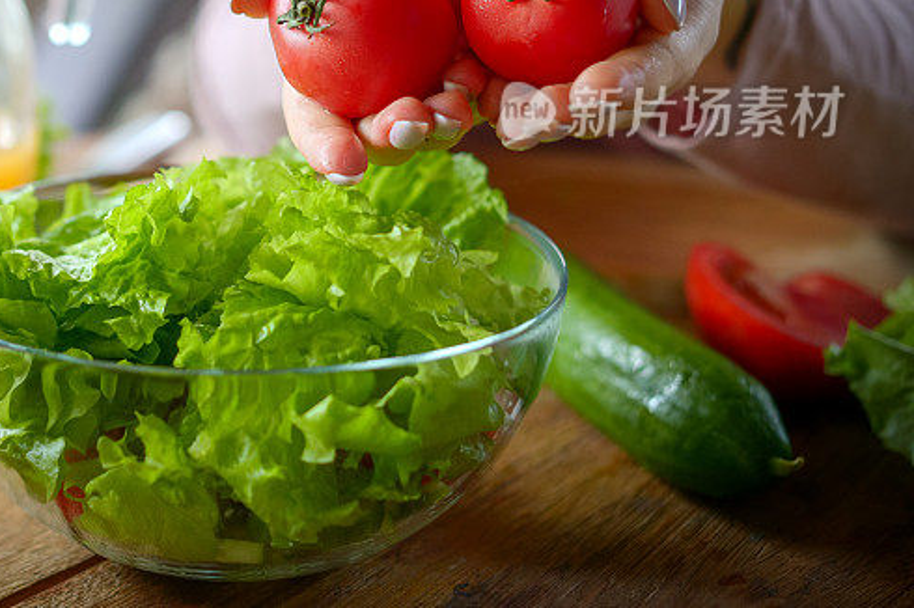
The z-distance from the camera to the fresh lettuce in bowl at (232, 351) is 66.3cm.
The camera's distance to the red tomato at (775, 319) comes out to 81.6cm.
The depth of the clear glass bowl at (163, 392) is 65.5cm.
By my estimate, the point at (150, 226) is 69.5cm from the camera.
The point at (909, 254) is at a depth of 96.2cm.
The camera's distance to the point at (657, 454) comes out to 74.6cm.
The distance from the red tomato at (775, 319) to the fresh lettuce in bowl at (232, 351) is 25.8cm.
